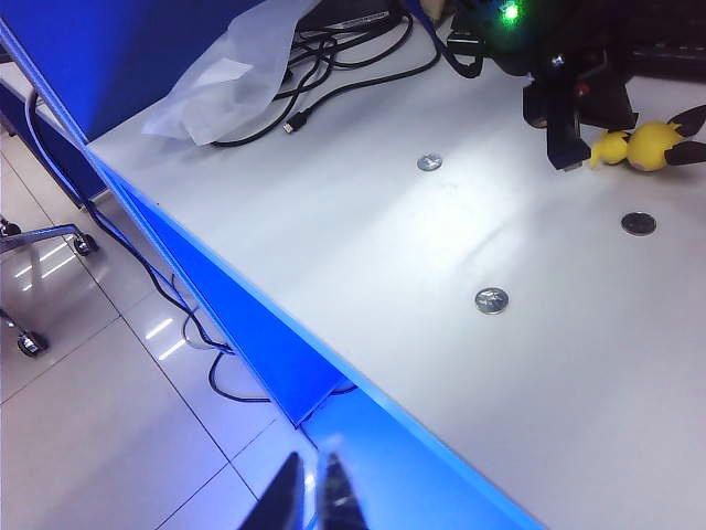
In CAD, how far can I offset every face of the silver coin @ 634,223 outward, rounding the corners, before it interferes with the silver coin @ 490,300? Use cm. 9
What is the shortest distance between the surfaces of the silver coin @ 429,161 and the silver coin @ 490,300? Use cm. 12
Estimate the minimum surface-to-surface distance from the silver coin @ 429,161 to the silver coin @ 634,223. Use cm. 13
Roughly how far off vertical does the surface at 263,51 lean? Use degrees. 57
